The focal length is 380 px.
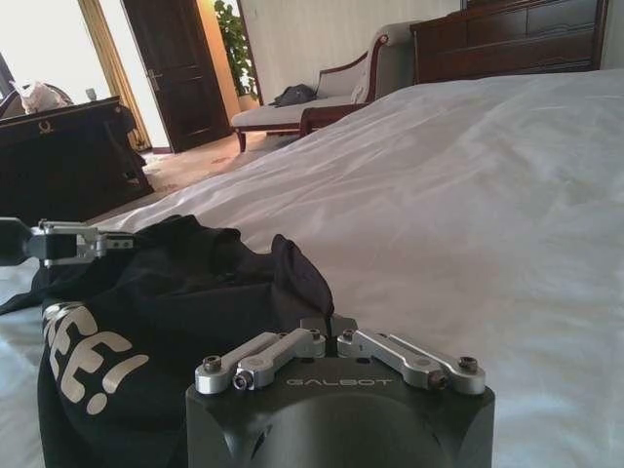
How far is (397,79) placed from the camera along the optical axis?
298.7 centimetres

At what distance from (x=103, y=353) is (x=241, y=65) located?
5.806 meters

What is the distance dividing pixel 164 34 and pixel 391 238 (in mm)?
4874

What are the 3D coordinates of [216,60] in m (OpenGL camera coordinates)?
(-1.157, 2.247, -4.851)

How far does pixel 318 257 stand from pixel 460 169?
295 millimetres

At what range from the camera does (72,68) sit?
439.2 cm

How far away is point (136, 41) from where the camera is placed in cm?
416.3

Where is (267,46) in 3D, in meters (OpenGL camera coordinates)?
(-0.430, 2.051, -4.087)

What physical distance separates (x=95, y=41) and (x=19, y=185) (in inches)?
110.10

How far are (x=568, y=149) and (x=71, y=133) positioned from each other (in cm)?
320.8

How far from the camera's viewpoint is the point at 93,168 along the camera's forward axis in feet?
9.911

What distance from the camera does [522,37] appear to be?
2.368 m

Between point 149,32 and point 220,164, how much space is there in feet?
6.259

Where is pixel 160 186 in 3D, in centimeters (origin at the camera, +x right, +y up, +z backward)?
(-130.9, 44.5, -338.7)

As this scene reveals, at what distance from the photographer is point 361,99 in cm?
296.7

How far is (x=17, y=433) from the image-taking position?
0.266 meters

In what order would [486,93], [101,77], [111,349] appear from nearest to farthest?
[111,349] < [486,93] < [101,77]

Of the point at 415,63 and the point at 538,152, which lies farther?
the point at 415,63

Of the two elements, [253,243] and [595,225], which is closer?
[595,225]

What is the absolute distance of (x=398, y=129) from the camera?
86.0 cm

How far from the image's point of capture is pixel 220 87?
4.923 m

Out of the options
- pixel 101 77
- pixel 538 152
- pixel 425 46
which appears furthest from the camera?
pixel 101 77

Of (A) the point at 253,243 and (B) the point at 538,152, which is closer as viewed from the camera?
(A) the point at 253,243
